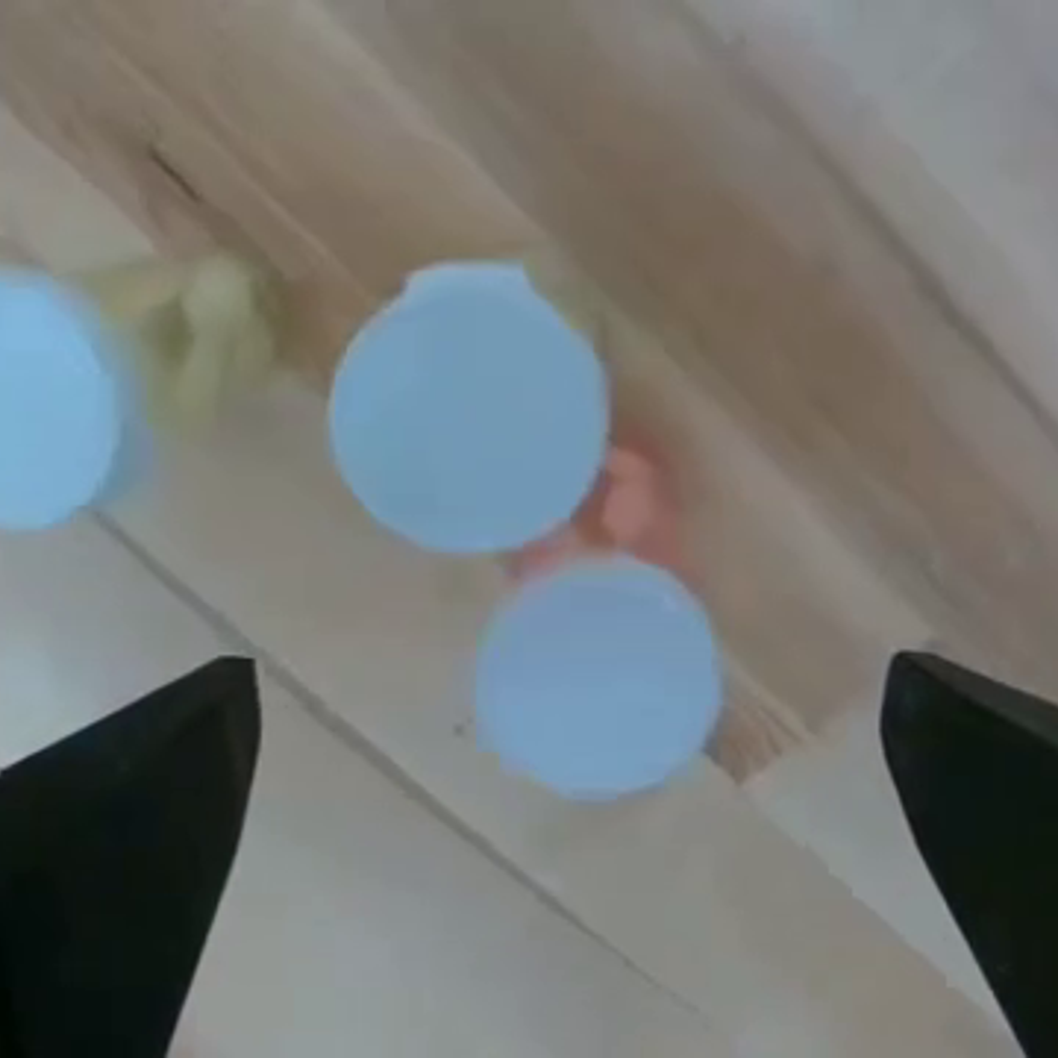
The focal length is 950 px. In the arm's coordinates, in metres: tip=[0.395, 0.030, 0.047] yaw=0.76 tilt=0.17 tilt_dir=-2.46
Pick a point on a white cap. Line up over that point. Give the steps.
White cap: pixel (471, 377)
Spot straight below the gripper: (573, 694)
Gap right in the picture ~ -0.009 m
Gap up in the picture ~ 0.039 m
Picture right, in the arm's axes = (cos(yaw), sin(yaw)) = (cos(0.76), sin(0.76)) = (0.725, 0.689)
Picture up, in the arm's axes = (-sin(yaw), cos(yaw)) = (-0.689, 0.725)
Move = gap right * picture right + gap up * picture up = -0.009 * (0.725, 0.689) + 0.039 * (-0.689, 0.725) = (-0.033, 0.022) m
Goal = tip + move = (0.395, 0.030) + (-0.033, 0.022) = (0.362, 0.052) m
Length of the move = sqrt((-0.033)**2 + 0.022**2) = 0.040 m
Lined up to begin with (within 0.02 m)? 0.040 >= 0.02, so no
